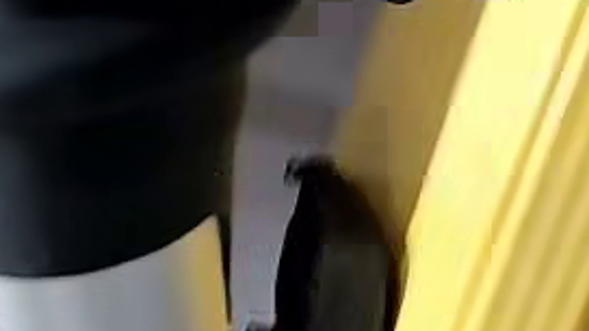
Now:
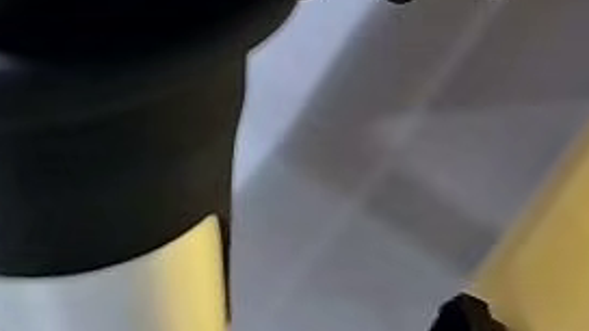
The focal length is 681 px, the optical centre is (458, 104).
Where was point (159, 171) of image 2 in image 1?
on the gripper
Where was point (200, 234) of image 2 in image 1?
on the gripper
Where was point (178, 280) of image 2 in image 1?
on the gripper
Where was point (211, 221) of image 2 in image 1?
on the gripper
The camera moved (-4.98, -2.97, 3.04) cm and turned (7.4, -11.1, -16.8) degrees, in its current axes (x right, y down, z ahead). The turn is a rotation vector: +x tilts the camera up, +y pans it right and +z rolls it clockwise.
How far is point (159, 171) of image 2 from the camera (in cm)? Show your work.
Match in image 1: it moves with the camera, so can't triangulate
Estimated depth ≈ 6.2 cm
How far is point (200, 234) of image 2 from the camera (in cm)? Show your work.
Match in image 1: it moves with the camera, so can't triangulate
Estimated depth ≈ 6.9 cm
